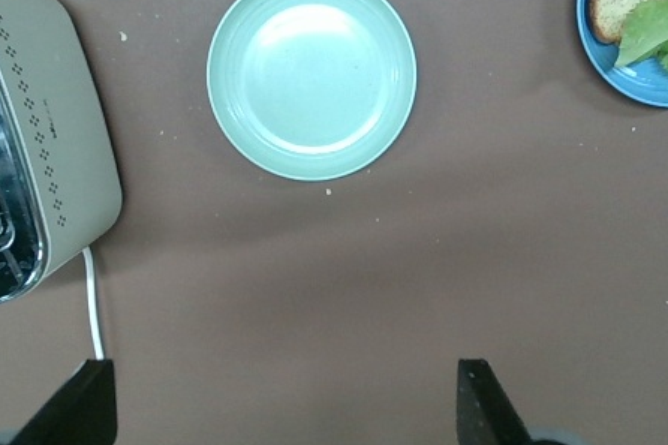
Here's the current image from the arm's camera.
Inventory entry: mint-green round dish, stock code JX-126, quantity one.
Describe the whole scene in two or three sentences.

A brownish surface scattered with small crumbs holds an empty mint-green plate, with part of a toaster on the left. At the top right, a blue plate with bread and a green leaf is partly in view. Two dark gripper fingers show at the bottom edge.

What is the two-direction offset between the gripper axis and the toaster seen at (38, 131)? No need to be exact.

Translate 8 inches left and 2 inches up.

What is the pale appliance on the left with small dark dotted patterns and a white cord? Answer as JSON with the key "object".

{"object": "toaster"}

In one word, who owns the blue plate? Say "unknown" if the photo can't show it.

Unknown

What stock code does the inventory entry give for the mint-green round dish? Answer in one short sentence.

The stock code is JX-126.

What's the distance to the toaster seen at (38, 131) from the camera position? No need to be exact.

Looks like 17 inches.

